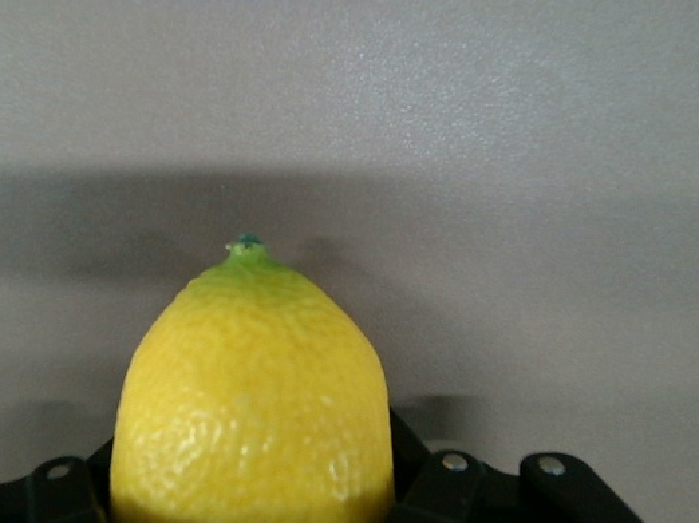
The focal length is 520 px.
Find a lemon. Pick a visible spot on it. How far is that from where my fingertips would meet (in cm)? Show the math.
Where the fingertips would meet: at (273, 404), depth ~ 16.4 cm
Lemon: at (255, 415), depth ~ 8.9 cm
Ahead = object depth - fingertip depth = 8.9 - 16.4 = -7.5 cm
Right of the fingertips ~ 0.2 cm
Down from the fingertips ~ -2.5 cm
Distance = sqrt(ahead**2 + right**2 + down**2) = sqrt((-7.5)**2 + 0.2**2 + (-2.5)**2) = 7.9 cm
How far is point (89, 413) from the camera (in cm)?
14.4
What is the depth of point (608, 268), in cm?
13.7
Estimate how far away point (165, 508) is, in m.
0.086
